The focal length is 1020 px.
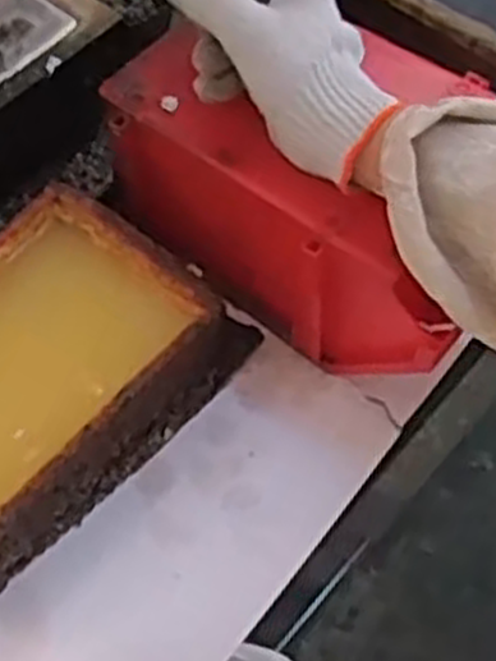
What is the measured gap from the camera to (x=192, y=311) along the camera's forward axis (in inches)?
21.54

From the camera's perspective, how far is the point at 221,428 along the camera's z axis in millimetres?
575

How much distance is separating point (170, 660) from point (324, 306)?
19.2 cm

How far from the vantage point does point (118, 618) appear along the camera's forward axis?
53.9 cm

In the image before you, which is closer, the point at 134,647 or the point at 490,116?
the point at 490,116

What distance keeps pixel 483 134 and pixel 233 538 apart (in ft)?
0.812

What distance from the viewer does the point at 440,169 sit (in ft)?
1.479

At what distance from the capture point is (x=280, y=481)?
0.562m

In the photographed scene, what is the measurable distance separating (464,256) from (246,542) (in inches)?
7.67

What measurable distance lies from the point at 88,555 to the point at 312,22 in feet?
0.964

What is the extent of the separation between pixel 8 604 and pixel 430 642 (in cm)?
87.3

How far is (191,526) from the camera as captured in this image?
1.820 feet

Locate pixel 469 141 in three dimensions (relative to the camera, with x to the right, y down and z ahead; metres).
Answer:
(0.098, -0.084, 0.449)

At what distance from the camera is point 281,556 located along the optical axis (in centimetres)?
55.3

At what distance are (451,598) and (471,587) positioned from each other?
0.095 ft

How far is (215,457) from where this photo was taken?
1.854 feet

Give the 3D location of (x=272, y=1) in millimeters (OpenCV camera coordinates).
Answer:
(12, -160, 482)

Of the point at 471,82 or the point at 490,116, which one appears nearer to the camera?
the point at 490,116

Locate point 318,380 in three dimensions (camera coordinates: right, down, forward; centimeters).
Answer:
(4.0, 2.7, 58.7)

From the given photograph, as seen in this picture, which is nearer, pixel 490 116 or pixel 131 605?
pixel 490 116

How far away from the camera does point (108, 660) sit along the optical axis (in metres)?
0.531
